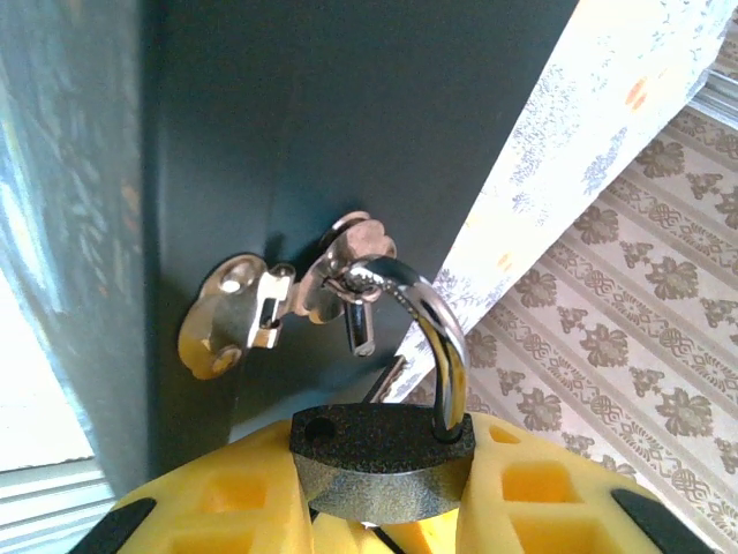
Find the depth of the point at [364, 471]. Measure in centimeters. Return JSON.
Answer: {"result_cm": 7.0}
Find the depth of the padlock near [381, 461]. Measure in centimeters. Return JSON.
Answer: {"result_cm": 7.1}
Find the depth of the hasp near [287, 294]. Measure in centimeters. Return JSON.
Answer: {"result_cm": 6.0}
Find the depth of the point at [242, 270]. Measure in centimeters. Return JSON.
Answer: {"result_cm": 5.5}
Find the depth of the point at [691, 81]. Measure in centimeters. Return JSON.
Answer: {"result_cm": 60.2}
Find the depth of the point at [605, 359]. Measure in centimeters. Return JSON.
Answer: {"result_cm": 68.5}
